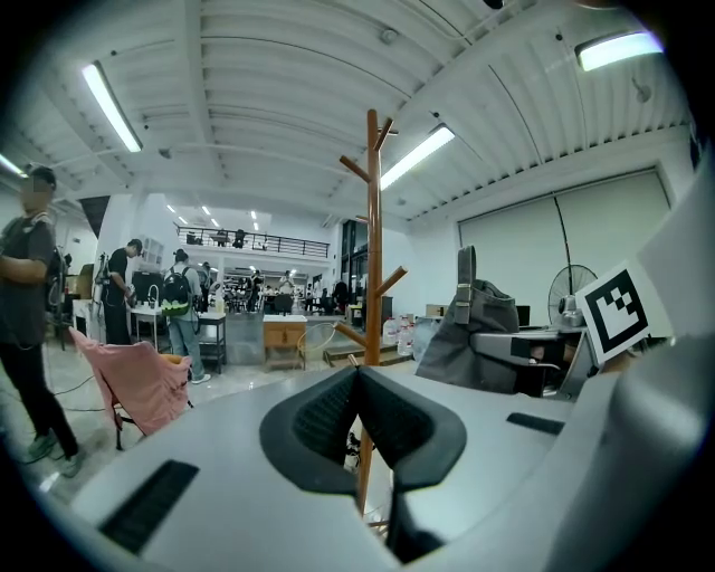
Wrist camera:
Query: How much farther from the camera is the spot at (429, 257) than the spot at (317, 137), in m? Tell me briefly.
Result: About 2.01 metres further away.
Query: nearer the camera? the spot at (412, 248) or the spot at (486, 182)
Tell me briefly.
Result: The spot at (486, 182).
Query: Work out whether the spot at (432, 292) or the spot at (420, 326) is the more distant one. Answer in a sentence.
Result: The spot at (432, 292) is further away.
